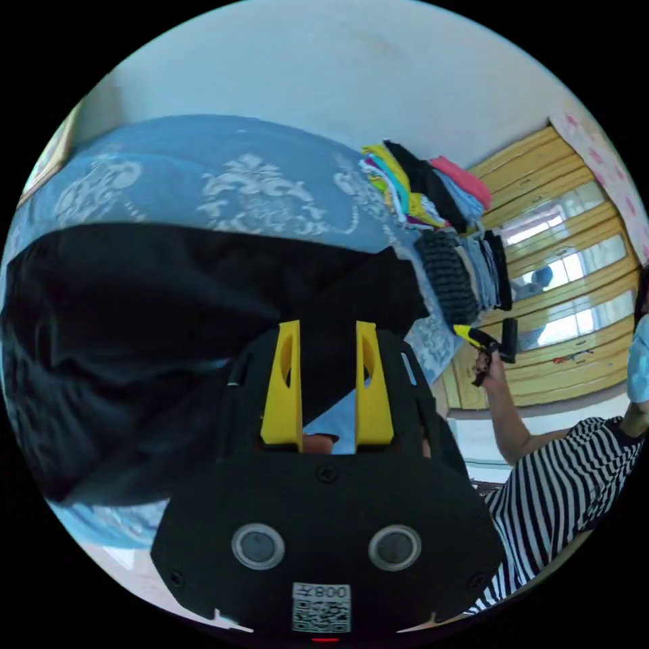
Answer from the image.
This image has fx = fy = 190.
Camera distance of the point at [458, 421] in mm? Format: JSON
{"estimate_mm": 1564}
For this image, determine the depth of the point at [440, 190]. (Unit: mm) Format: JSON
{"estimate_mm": 621}
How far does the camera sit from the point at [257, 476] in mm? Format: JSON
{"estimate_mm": 45}
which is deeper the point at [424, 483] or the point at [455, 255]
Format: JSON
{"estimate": "point at [455, 255]"}
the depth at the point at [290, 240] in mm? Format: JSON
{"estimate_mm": 358}
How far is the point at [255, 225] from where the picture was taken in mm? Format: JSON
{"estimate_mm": 340}
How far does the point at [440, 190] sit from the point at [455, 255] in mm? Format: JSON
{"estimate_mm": 317}
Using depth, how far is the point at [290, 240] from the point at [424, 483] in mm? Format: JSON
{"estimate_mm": 405}
